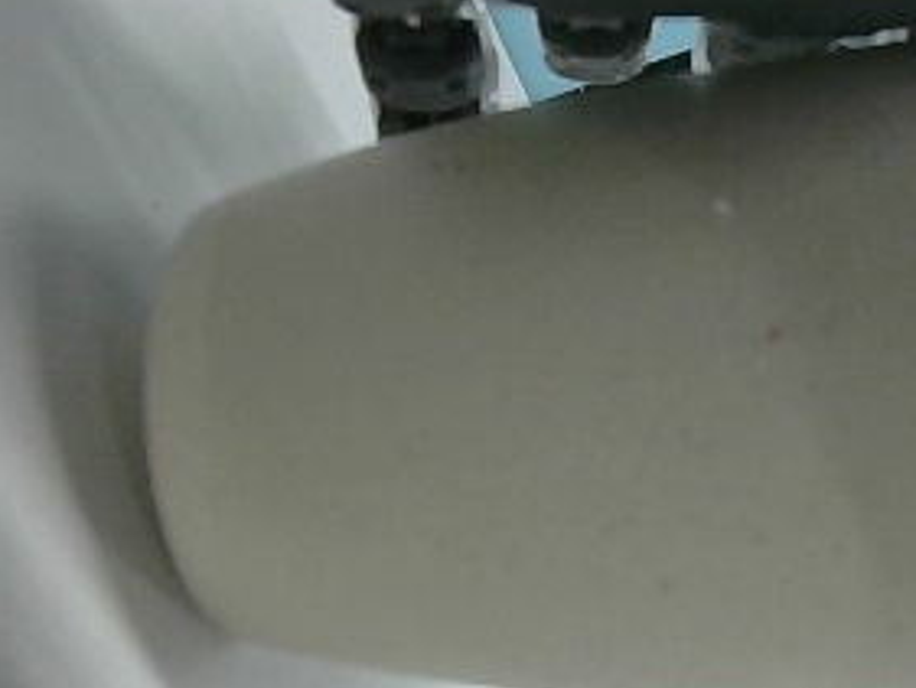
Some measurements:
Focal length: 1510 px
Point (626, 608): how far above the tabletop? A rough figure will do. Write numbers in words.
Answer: Two inches.
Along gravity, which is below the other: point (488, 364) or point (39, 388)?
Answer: Point (39, 388).
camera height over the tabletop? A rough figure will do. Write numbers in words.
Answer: Three inches.
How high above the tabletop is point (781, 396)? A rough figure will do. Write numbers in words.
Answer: Three inches.
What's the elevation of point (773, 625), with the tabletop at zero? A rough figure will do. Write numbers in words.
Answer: Three inches.
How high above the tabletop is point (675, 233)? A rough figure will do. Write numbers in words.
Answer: Three inches.
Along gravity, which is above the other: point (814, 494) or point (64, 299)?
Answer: Point (814, 494).
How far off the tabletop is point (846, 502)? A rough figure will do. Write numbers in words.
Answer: Three inches.
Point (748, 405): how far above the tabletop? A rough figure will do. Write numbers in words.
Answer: Three inches.
